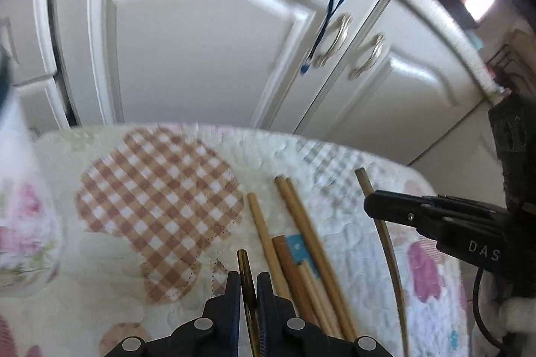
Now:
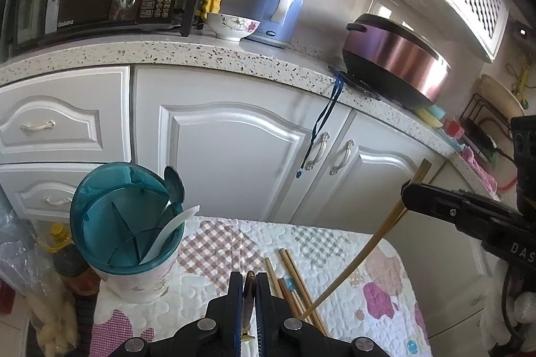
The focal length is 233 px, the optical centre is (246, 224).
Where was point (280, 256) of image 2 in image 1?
[277, 191]
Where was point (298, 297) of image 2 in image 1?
[311, 273]
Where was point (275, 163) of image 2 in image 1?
[269, 51]
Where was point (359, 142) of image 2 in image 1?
[392, 39]
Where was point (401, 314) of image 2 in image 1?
[446, 292]
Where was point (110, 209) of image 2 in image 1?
out of view
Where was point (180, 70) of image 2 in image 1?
out of view
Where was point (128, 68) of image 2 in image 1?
out of view
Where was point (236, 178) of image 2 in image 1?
[207, 75]
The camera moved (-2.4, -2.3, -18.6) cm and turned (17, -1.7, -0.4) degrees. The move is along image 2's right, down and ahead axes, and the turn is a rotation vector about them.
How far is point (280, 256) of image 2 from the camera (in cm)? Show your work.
Same point in image 1: (277, 191)
Lens distortion: small
With the camera's turn undone = (277, 191) rotated by (-17, 1.7, 0.4) degrees = (284, 261)
Shift in y = 261 - 256 = 5 px, too small to triangulate
Estimated depth: about 38.3 cm
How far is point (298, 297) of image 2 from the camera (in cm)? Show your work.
Same point in image 1: (311, 273)
Lens distortion: small
With the camera's turn undone = (311, 273) rotated by (-17, 1.7, 0.4) degrees = (326, 354)
Shift in y = 354 - 297 = 57 px
Pixels from centre = 354 - 224 = 130 px
Depth = (focal length * move down - pixels from centre * move ahead) / shift = (233 * (-2.3) - 130 * (-18.6)) / 57 = (-535.9 - (-2418)) / 57 = 1882.1 / 57 = 33.0 cm
